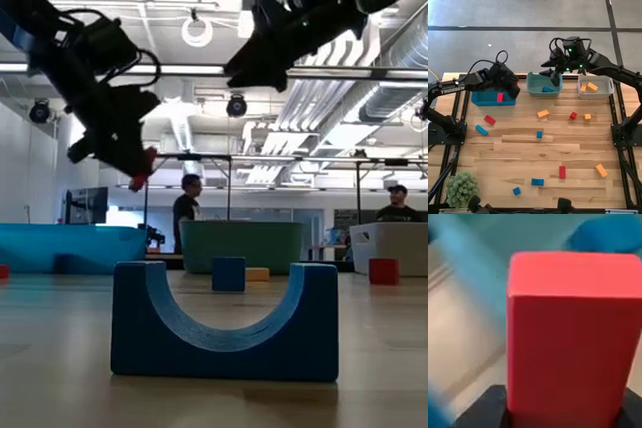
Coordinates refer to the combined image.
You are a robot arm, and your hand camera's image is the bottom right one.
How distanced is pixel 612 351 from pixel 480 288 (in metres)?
0.177

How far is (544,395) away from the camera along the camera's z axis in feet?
0.277

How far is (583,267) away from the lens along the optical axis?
0.255ft

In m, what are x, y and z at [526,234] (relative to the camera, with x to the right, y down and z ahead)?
(-0.007, -0.064, 0.299)

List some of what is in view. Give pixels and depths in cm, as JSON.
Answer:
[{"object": "red block", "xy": [577, 377], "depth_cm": 8.1}]

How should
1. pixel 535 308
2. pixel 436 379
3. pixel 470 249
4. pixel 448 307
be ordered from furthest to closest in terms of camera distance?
pixel 448 307
pixel 436 379
pixel 470 249
pixel 535 308

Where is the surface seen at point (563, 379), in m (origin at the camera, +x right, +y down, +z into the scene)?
(0.006, 0.012, 0.082)

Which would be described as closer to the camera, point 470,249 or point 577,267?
point 577,267

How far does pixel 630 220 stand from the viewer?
0.314 m

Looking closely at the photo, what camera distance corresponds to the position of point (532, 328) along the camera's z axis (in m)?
0.075

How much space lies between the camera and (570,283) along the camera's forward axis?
0.074m

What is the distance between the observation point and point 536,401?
0.086m

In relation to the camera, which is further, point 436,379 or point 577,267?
point 436,379

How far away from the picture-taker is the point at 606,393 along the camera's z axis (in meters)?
0.084

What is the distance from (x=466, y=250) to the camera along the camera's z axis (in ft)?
0.690

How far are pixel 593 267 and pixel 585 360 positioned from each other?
0.018m

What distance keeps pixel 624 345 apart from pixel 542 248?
0.228 meters

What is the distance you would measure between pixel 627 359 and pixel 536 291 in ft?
0.076
